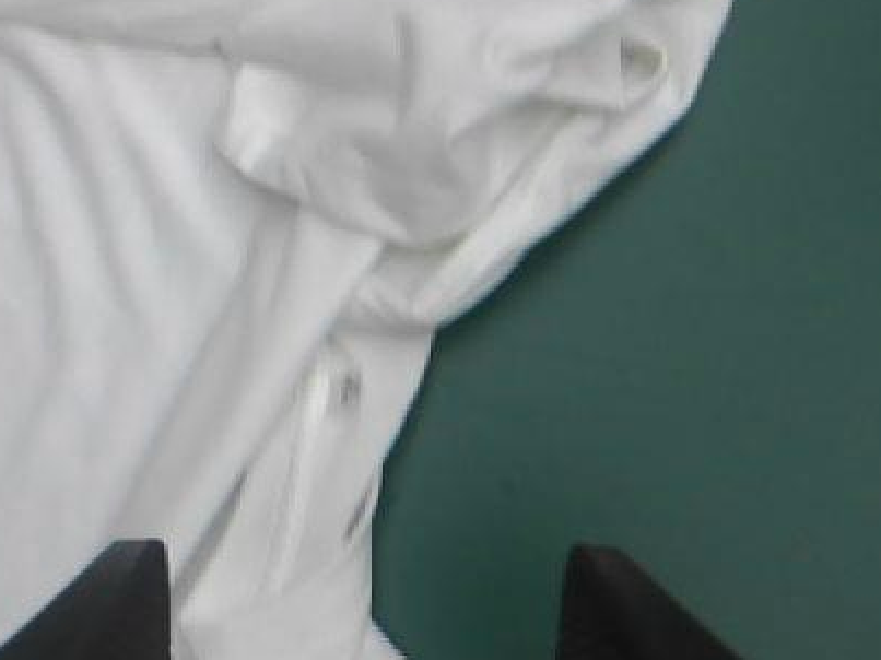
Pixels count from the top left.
1. How far from the tips of my gripper is the fabric at x=84, y=199? Report lengths in inches. Roughly is fine.
11 inches.
